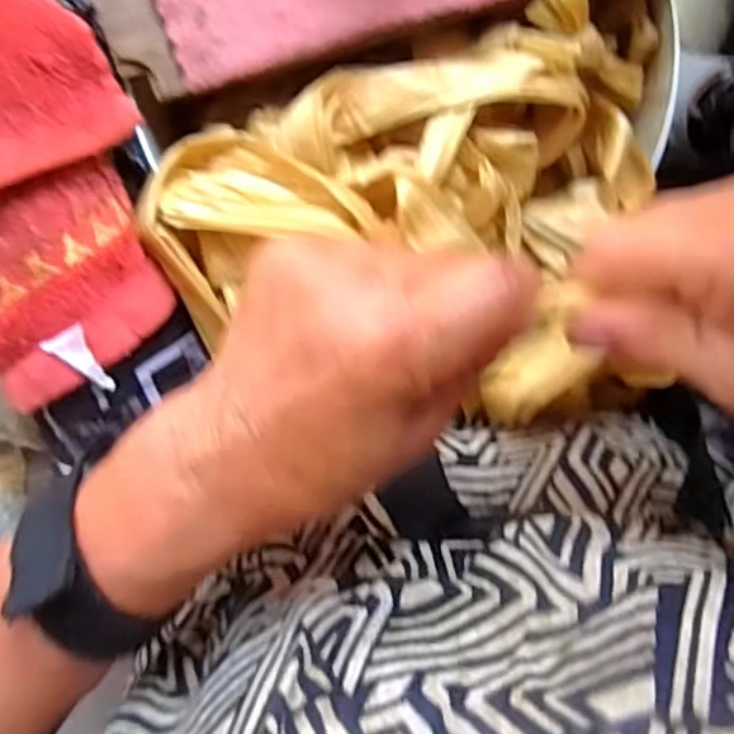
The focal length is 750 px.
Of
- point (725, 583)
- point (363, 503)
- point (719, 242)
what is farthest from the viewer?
point (363, 503)

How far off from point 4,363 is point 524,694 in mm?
267

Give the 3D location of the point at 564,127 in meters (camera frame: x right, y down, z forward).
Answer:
(0.106, -0.130, 0.379)

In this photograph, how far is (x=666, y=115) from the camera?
0.390 metres

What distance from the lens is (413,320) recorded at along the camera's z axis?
212 millimetres

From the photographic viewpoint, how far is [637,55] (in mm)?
403

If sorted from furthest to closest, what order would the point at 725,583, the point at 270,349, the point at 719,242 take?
the point at 725,583
the point at 270,349
the point at 719,242

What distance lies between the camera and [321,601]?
0.942ft

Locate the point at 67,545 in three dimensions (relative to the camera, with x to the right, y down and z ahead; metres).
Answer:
(-0.091, 0.051, 0.251)

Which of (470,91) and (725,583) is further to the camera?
(470,91)

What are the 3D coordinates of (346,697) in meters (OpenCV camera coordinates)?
(-0.005, 0.095, 0.252)

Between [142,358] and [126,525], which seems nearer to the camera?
[126,525]

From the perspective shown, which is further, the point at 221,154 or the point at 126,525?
the point at 221,154

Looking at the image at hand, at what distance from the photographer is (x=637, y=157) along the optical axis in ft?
1.277

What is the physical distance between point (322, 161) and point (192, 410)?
167 millimetres

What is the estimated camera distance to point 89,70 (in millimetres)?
328

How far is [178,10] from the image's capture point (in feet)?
1.144

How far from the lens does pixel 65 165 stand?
328 millimetres

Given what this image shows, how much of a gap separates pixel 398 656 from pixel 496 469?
11.0 cm

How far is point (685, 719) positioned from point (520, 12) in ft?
1.023

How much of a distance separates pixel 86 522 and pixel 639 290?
186mm

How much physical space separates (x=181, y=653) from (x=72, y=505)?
9.7 centimetres

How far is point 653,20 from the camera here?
1.277ft
